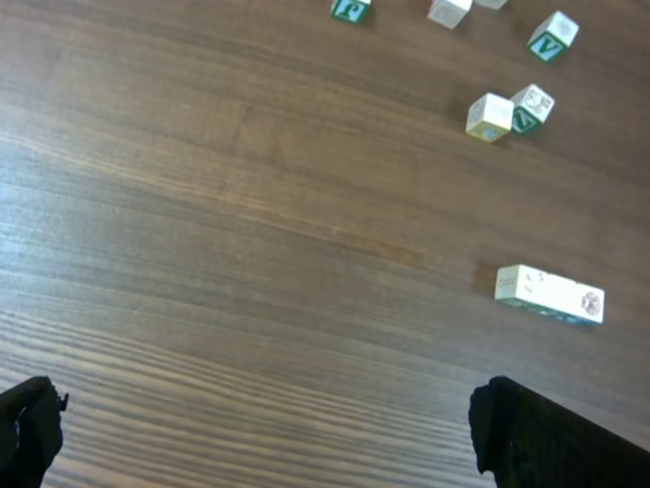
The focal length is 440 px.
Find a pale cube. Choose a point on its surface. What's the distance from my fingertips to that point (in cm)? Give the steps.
Where the fingertips would meet: at (270, 400), depth ≈ 9.5 cm
Pale cube: at (532, 100), depth ≈ 42.1 cm
Forward = object depth − fingertip depth = 42.1 − 9.5 = 32.6 cm
Right of the fingertips ≈ 25.0 cm
Down from the fingertips ≈ -17.3 cm
Straight-line distance = √(forward² + right² + down²) = √(32.6² + 25.0² + (-17.3)²) = 44.6 cm
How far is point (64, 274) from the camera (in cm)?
33.6
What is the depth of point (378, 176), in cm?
40.6
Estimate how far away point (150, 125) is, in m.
0.373
